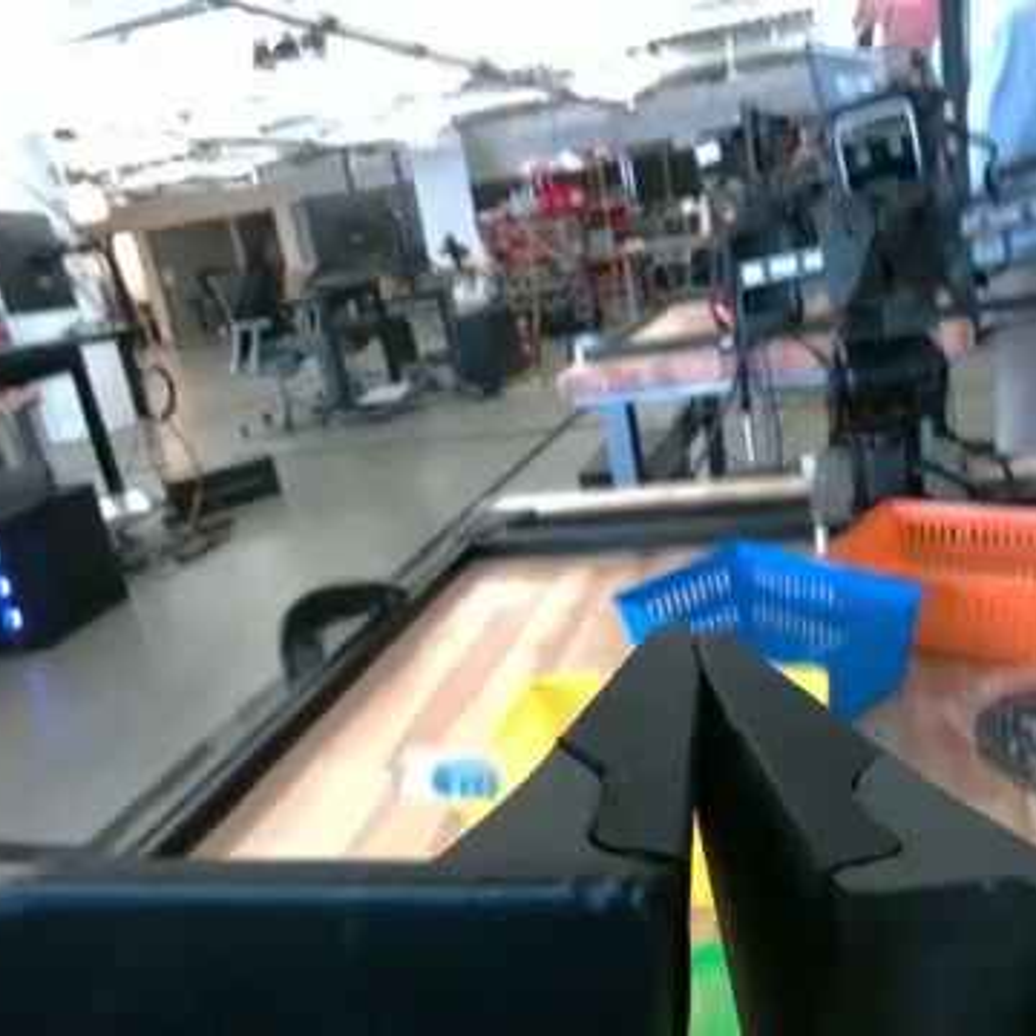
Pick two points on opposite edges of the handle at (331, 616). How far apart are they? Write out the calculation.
Actual size ≈ 9.1 cm
Edge pixels: (280, 653), (381, 581)
Apparent size = √((381 - 280)² + (653 - 581)²) = 124 px
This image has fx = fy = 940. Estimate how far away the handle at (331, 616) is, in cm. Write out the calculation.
Distance = focal length · actual size / apparent size = 940 · 9.1 / 124 = 69.0 cm
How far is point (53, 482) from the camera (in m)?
3.681
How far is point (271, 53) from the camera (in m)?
4.707
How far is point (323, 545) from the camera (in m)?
4.069
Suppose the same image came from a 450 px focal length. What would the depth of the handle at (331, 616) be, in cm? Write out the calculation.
Distance = focal length · actual size / apparent size = 450 · 9.1 / 124 = 33.0 cm
